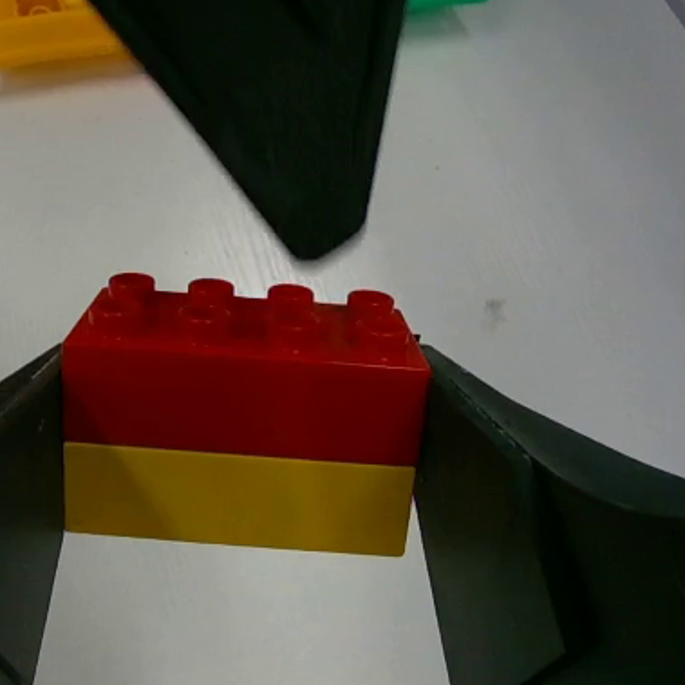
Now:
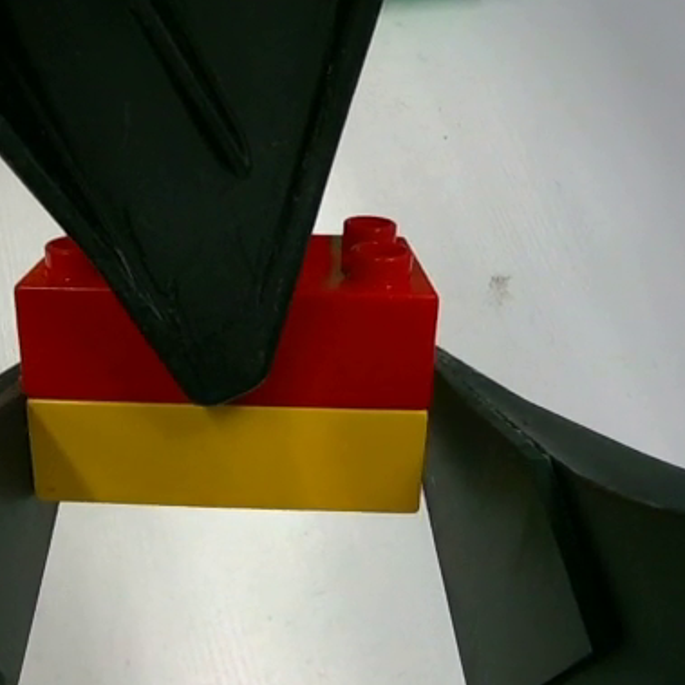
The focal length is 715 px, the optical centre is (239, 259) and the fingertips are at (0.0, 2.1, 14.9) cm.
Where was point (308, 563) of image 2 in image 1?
[303, 597]
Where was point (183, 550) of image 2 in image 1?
[182, 588]
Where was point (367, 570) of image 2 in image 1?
[360, 605]
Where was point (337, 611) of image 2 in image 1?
[329, 639]
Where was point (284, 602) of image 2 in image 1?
[279, 630]
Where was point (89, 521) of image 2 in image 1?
[92, 557]
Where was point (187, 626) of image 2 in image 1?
[185, 659]
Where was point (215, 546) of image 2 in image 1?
[214, 584]
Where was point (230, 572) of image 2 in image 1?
[227, 606]
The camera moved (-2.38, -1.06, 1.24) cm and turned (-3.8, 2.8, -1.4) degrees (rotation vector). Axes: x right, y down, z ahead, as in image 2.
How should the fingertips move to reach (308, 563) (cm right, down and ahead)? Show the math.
In image 1: (303, 597)
Lens distortion: small
With the camera's turn undone = (303, 597) rotated by (3.8, -2.8, 1.4) degrees = (259, 541)
Parallax in x = 259 - 308 = -49 px
Pixels from centre = 259 - 239 = 20 px
Depth = (focal length * move right - pixels from centre * move ahead) / parallax = (715 * (-2.38) - 20 * 1.24) / (-49) = (-1701.7 - 24.8) / (-49) = -1726.5 / (-49) = 35.2 cm
Right of the camera = (x - centre x) * depth / focal length = (308 - 239) * 35.2 / 715 = 3.4 cm
Down from the camera = (y - centre y) * depth / focal length = (563 - 259) * 35.2 / 715 = 15.0 cm
From the fingertips = (right, down, depth) - fingertips = (3.4, 15.0, 35.2) - (0.0, 2.1, 14.9) = (3.4, 12.9, 20.3) cm
Between the fingers? no
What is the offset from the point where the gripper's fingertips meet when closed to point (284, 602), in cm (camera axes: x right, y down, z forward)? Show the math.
In image 1: (279, 630)
Lens distortion: small
With the camera's turn undone = (279, 630) rotated by (3.8, -2.8, 1.4) degrees = (235, 572)
Parallax in x = 235 - 284 = -49 px
Pixels from centre = 235 - 239 = -4 px
Depth = (focal length * move right - pixels from centre * move ahead) / parallax = (715 * (-2.38) - (-4) * 1.24) / (-49) = (-1701.7 - (-4.96)) / (-49) = -1696.74 / (-49) = 34.6 cm
Right of the camera ~ 2.2 cm
Down from the camera ~ 16.8 cm
From the fingertips = (right, down, depth) - fingertips = (2.2, 16.8, 34.6) - (0.0, 2.1, 14.9) = (2.2, 14.7, 19.7) cm
Between the fingers? no
